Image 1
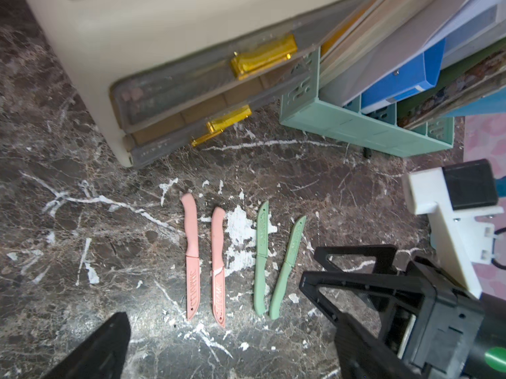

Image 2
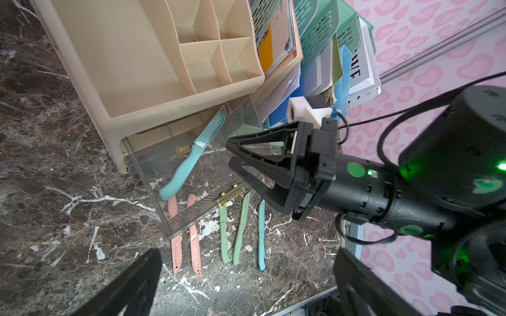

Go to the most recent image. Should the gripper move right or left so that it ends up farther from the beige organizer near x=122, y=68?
right

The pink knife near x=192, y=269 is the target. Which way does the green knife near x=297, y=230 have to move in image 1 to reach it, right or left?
left

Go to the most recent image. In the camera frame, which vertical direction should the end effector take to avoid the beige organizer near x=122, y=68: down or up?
down

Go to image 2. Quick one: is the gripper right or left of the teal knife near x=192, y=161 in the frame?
right

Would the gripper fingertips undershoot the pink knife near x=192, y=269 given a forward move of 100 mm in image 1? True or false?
true

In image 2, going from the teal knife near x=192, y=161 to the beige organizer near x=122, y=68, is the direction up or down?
up

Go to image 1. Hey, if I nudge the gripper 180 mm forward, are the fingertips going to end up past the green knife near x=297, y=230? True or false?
false

